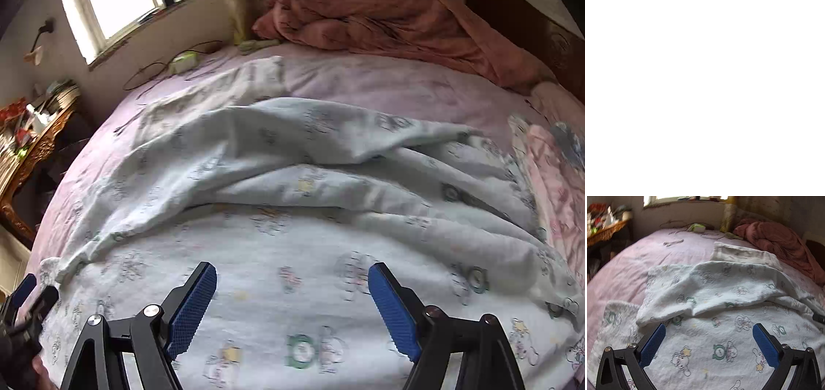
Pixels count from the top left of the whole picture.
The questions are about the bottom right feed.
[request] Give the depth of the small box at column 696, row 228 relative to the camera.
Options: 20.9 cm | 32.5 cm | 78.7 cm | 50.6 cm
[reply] 78.7 cm
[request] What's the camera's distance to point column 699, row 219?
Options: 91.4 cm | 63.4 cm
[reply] 91.4 cm
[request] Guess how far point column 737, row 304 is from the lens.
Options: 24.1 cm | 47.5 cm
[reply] 24.1 cm
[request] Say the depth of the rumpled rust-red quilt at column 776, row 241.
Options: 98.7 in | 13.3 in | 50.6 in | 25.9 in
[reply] 25.9 in
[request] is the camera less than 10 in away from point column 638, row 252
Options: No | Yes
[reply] No
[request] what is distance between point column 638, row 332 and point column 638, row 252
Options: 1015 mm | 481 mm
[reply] 481 mm
